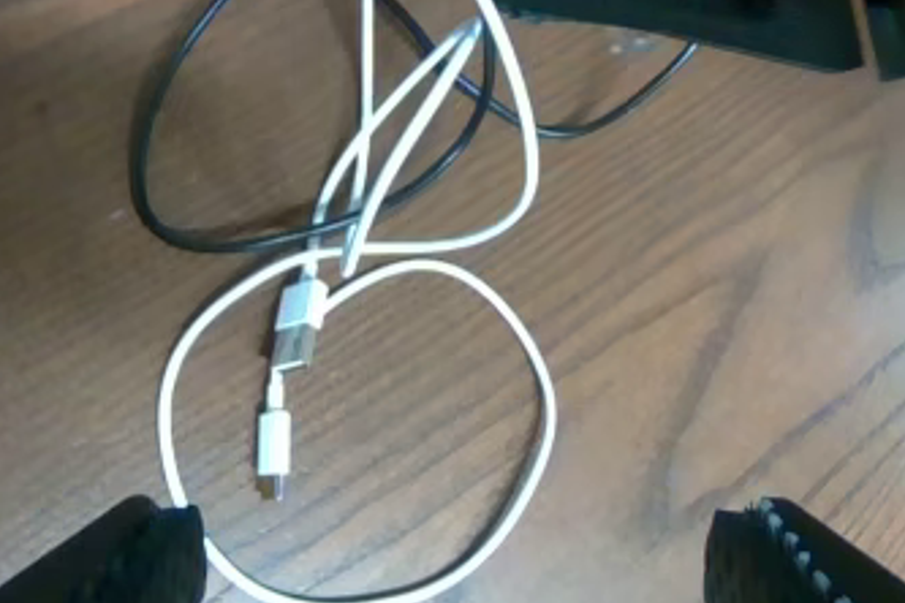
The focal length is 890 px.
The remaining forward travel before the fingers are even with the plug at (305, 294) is 15.5 cm.
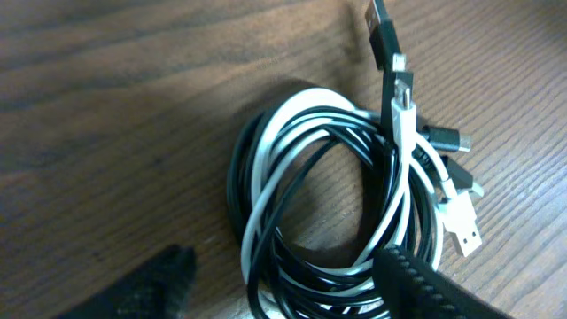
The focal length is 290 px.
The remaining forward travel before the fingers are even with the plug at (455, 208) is 3.0 cm.
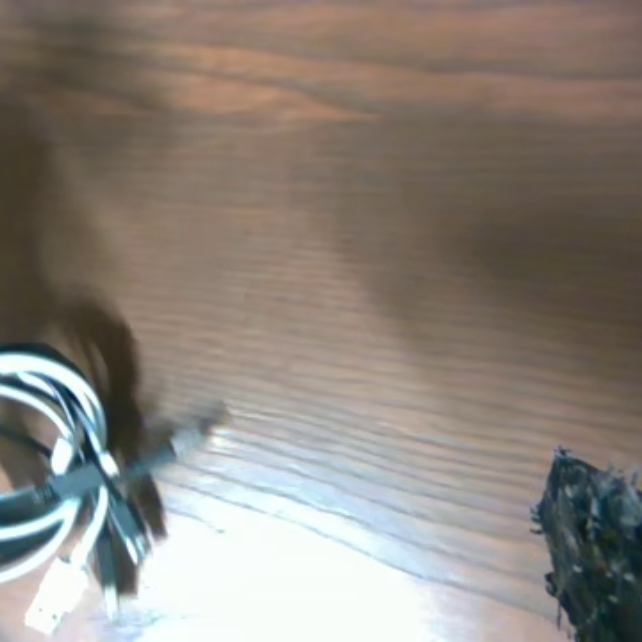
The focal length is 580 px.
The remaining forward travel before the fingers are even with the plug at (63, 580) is 10.3 cm.
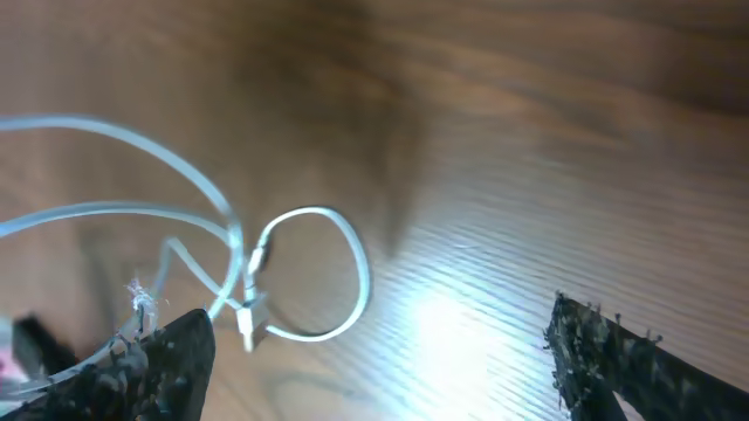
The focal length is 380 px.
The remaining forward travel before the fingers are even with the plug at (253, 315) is 15.4 cm.
